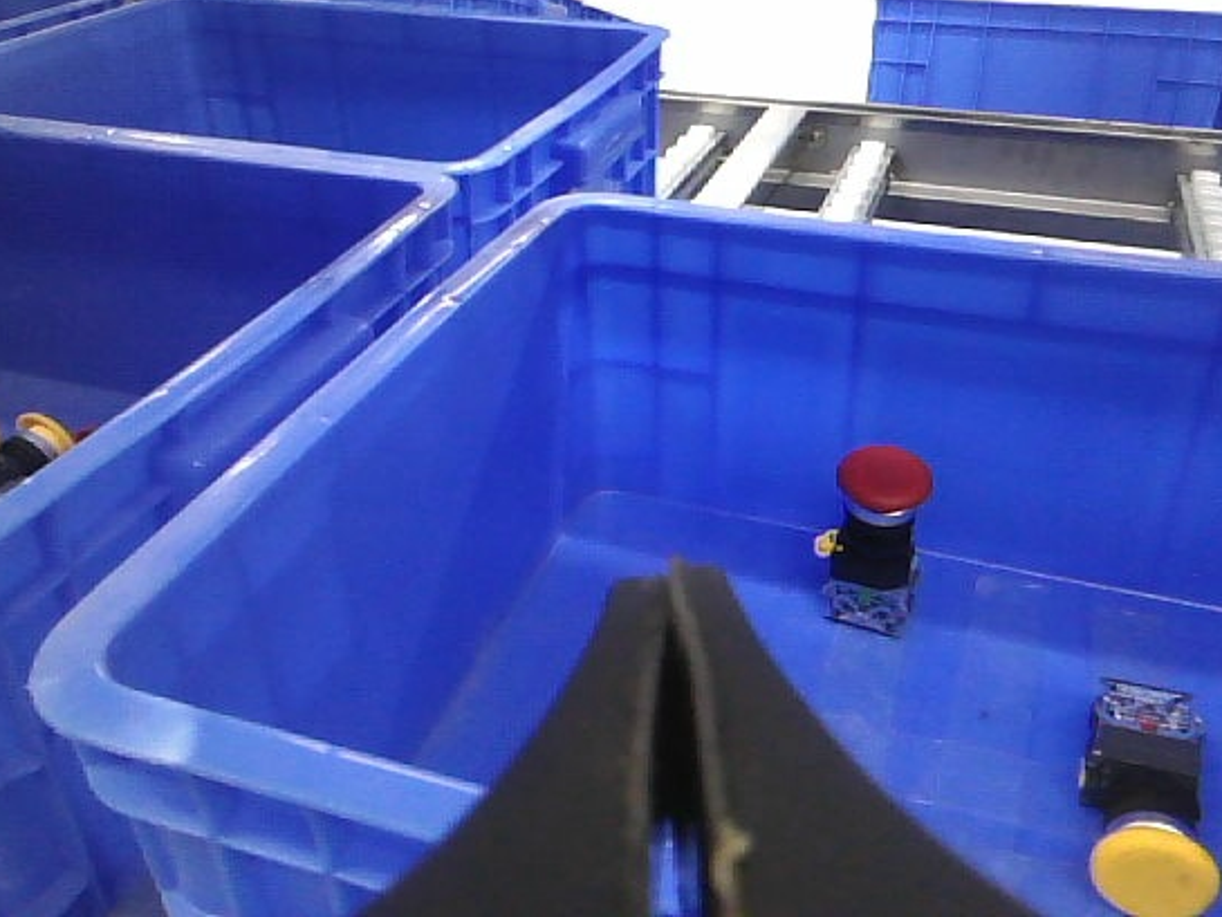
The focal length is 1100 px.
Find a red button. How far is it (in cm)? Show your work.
Location: (882, 478)
Opposite edges: (837, 478), (931, 478)
Size in the image = 931 - 837 = 94 px
Real size ≈ 3.6 cm
Distance from the camera = focal length · real size / size in the image = 1100 · 3.6 / 94 = 42.1 cm
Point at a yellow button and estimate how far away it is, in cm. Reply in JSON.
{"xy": [1151, 871], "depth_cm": 34.1}
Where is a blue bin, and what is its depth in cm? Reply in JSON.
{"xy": [303, 680], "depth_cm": 32.3}
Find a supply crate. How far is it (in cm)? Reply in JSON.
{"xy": [1090, 63], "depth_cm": 104.9}
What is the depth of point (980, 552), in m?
0.485
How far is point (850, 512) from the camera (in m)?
0.430
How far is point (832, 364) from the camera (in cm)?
46.4
